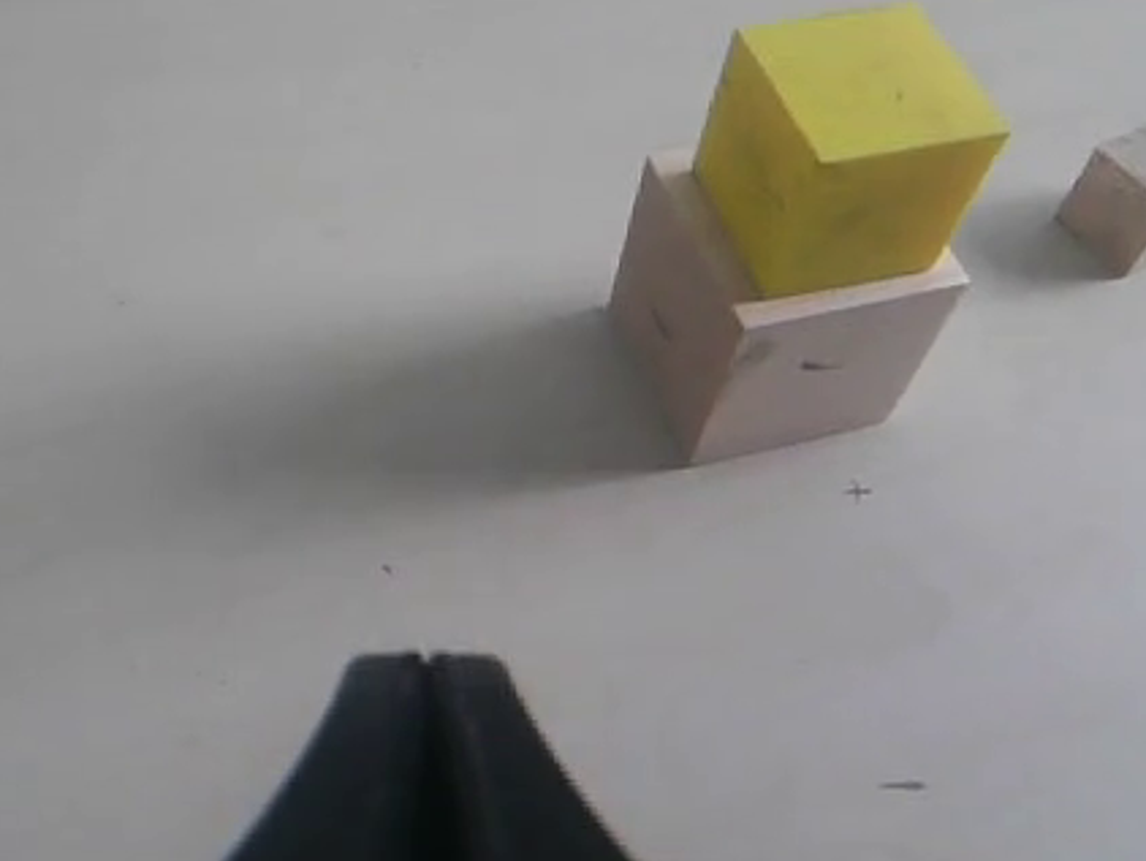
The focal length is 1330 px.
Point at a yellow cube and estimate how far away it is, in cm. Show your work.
Pixel: (854, 134)
Opposite edges: (699, 174), (1004, 123)
Size in pixels = sqrt((1004 - 699)^2 + (174 - 123)^2) = 309 px
Physical size: about 9.2 cm
Distance = focal length * physical size / size in pixels = 1330 * 9.2 / 309 = 39.6 cm
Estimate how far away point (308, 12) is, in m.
0.616
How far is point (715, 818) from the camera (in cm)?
40.0
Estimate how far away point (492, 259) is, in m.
0.530
